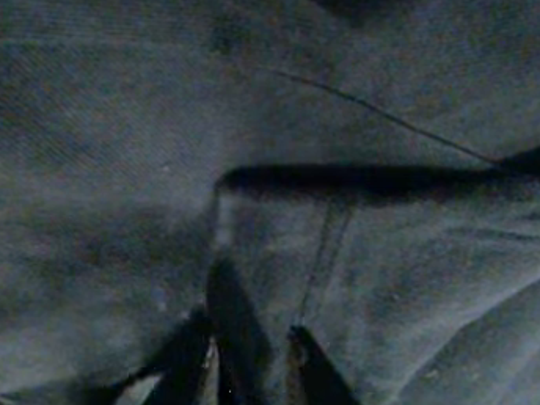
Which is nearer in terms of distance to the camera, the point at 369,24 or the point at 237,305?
the point at 369,24

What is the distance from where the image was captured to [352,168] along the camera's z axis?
0.313ft

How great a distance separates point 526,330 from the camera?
12.5cm

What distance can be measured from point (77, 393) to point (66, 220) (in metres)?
0.047

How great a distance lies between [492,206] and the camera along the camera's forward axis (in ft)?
0.327

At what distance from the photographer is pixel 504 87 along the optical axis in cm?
9.0

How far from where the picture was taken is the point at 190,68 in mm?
80

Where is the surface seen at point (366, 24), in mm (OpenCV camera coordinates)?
(15, -28, 79)

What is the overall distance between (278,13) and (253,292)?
5.6 centimetres

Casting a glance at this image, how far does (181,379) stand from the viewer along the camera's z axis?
0.250 feet

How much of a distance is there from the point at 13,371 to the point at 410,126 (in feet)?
0.316

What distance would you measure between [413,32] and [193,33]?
0.035 meters

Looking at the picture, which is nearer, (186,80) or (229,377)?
(186,80)

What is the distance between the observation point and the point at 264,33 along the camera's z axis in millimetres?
78

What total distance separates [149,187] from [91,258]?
0.066 ft

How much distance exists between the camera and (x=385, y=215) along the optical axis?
98mm

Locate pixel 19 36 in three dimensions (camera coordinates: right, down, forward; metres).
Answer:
(-0.037, -0.024, 0.073)

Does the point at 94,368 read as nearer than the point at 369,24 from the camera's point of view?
No

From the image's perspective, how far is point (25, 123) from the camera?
3.10 inches

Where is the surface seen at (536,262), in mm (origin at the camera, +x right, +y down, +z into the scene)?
(56, 13, 110)
